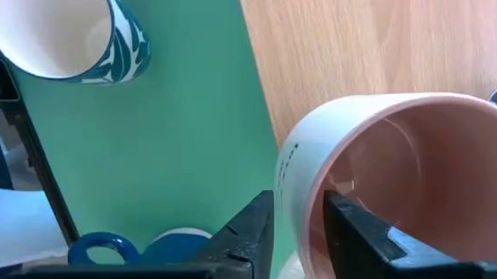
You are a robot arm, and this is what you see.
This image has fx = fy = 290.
Prompt: In a horizontally flipped copy of this photo, which side of the pink-lined mug at <433, 158> would the blue-patterned mug at <74, 40> be on: right or left?
Response: Right.

Prompt: With depth measured from the camera, does `depth(the pink-lined mug at <433, 158>) > depth(the blue-patterned mug at <74, 40>)` hold?
Response: No.

Prompt: Is nudging the blue-patterned mug at <74, 40> to the right in the camera frame the way to close the gap between it and the gripper?
Response: Yes.

